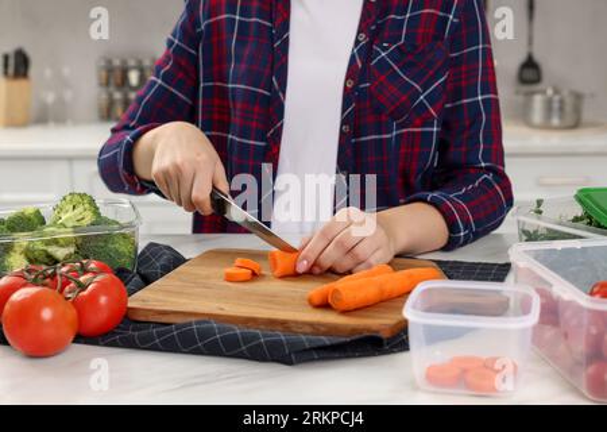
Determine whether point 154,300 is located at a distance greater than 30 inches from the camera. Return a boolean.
true
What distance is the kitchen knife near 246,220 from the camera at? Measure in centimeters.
Maybe 184.4 centimeters.
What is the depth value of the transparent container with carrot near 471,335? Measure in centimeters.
About 147.1 centimeters from the camera.
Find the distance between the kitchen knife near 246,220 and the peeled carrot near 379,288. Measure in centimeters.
The distance is about 22.7 centimeters.
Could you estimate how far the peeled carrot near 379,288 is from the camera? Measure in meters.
I'd estimate 1.719 meters.
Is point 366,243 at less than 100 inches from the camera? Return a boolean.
true
